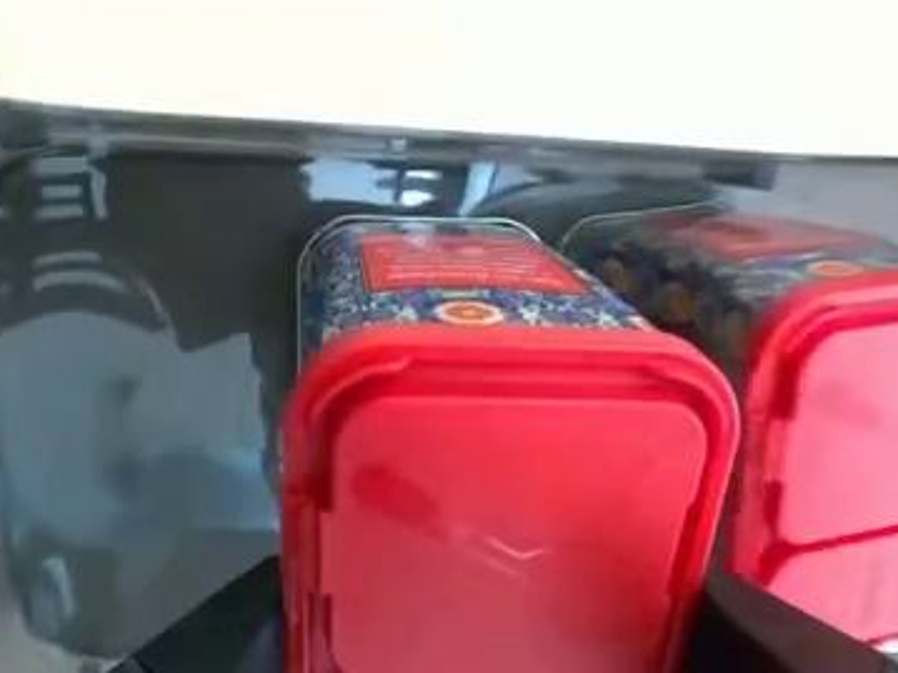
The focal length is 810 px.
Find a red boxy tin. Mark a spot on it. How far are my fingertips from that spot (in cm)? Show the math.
Where the fingertips would meet: at (485, 587), depth ≈ 10.9 cm
Red boxy tin: at (511, 426), depth ≈ 7.5 cm
Forward = object depth − fingertip depth = 7.5 − 10.9 = -3.4 cm
Right of the fingertips ≈ -0.1 cm
Down from the fingertips ≈ -2.1 cm
Total distance = √(forward² + right² + down²) = √((-3.4)² + (-0.1)² + (-2.1)²) = 4.0 cm
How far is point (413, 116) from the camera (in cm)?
16.8
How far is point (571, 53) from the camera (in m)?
0.170
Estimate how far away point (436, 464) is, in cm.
7.6
